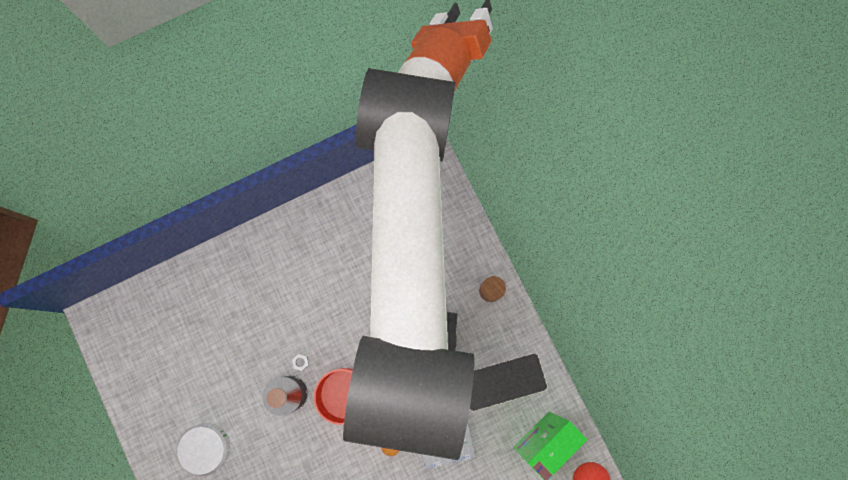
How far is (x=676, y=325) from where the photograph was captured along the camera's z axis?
6.406ft

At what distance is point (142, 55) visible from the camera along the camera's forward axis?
6.719 ft

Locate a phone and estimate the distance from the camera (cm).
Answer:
[507,381], 130.1 cm

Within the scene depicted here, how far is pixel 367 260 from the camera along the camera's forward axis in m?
1.338

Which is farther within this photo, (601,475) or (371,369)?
(601,475)

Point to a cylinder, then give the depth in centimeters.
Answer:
(492, 289), 127.7 centimeters

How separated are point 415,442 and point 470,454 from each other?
24.85 inches

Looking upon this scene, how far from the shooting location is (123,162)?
78.88 inches

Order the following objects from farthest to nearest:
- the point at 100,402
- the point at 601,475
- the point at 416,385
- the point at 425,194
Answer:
the point at 100,402
the point at 601,475
the point at 425,194
the point at 416,385

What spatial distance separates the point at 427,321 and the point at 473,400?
2.040 ft

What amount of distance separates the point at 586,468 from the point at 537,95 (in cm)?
111.2

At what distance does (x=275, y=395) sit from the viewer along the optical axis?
1.161m

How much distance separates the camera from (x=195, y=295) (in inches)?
52.22

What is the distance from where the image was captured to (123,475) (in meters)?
1.885

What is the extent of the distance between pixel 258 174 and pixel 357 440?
610 mm

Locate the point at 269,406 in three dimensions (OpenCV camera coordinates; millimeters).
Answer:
(-245, 264, 1187)

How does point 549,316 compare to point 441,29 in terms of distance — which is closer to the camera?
point 441,29

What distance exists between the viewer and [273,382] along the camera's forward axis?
1199 mm

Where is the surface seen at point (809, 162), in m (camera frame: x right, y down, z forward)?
(1.041, -0.209, 2.020)
